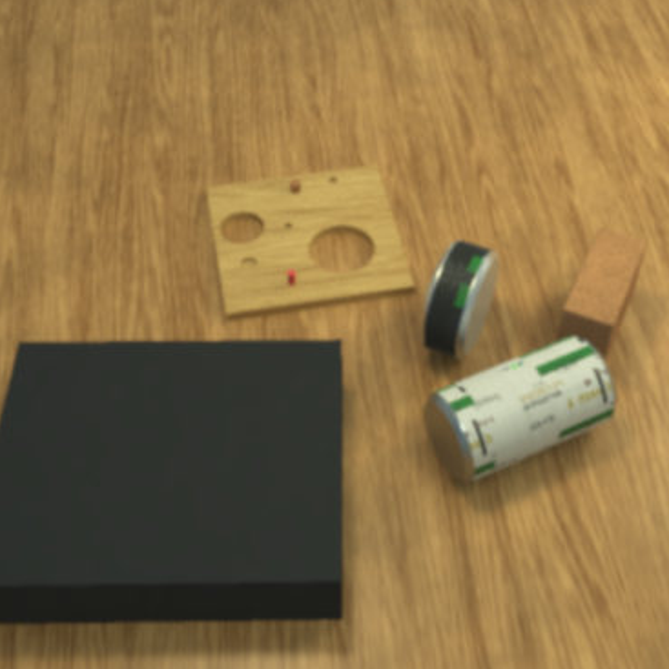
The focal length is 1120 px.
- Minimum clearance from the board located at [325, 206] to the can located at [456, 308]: 1.1 inches
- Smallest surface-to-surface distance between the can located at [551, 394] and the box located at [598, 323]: 0.3 inches
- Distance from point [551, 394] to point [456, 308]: 3.6 inches
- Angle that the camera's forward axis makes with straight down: 39°
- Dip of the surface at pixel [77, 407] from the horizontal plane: 0°
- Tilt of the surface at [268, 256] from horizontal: 0°
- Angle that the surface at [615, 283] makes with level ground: 0°
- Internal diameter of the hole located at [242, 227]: 1.5 inches
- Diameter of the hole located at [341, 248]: 2.1 inches
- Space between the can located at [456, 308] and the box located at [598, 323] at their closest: 2.3 inches
